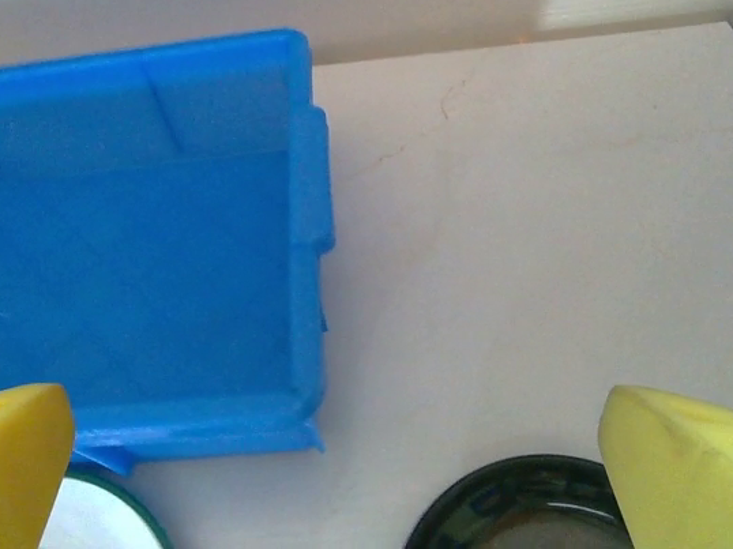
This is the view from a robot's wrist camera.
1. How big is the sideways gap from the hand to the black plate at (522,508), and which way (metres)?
Close to 0.086m to the right.
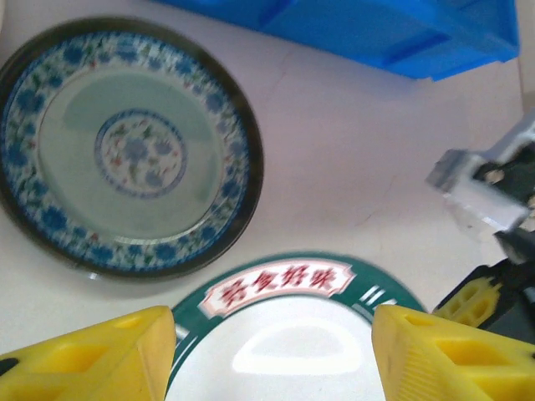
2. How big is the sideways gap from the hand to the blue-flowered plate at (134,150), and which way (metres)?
Close to 0.082m to the left.
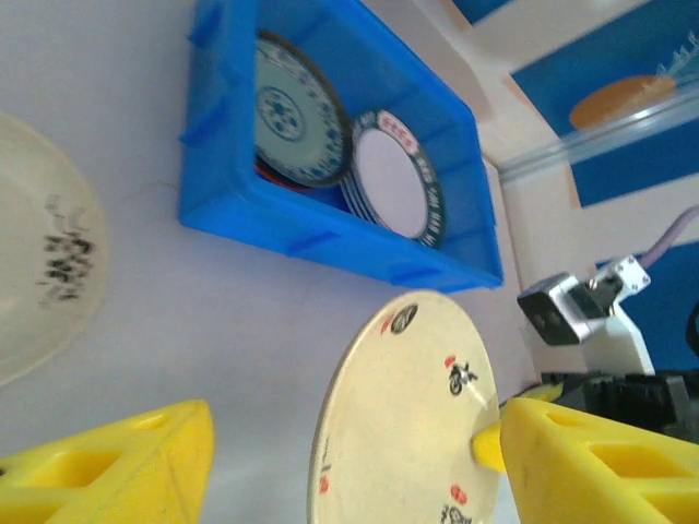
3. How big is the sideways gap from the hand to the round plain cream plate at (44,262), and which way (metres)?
Close to 0.171m to the left.
